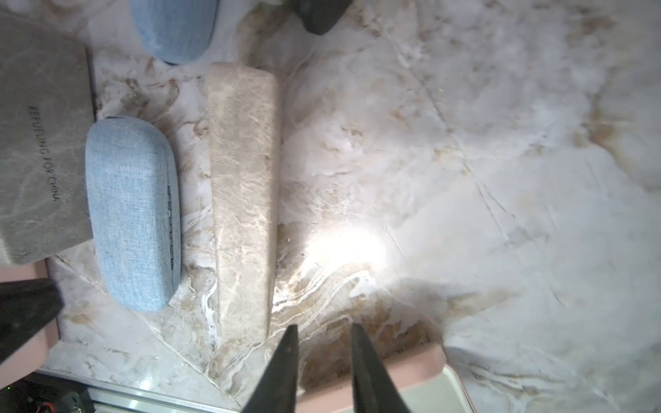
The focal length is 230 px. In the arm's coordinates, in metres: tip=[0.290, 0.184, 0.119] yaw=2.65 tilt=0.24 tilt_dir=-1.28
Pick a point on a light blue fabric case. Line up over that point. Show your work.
Light blue fabric case: at (129, 158)
Going straight down, the gripper lands at: (348, 232)
Error right in the image ~ -0.151 m
Error up in the image ~ 0.058 m
Image right, in the arm's axes = (cos(yaw), sin(yaw)) = (cos(2.65), sin(2.65)) = (-0.882, 0.472)
Image up, in the arm's axes = (-sin(yaw), cos(yaw)) = (-0.472, -0.882)
Move = error right * image right + error up * image up = -0.151 * (-0.882, 0.472) + 0.058 * (-0.472, -0.882) = (0.106, -0.122) m
New position = tip + move = (0.290, 0.184) + (0.106, -0.122) = (0.396, 0.062) m
Distance to move = sqrt(0.106**2 + (-0.122)**2) = 0.162 m
Lined up already (within 0.02 m)? 0.162 >= 0.02, so no
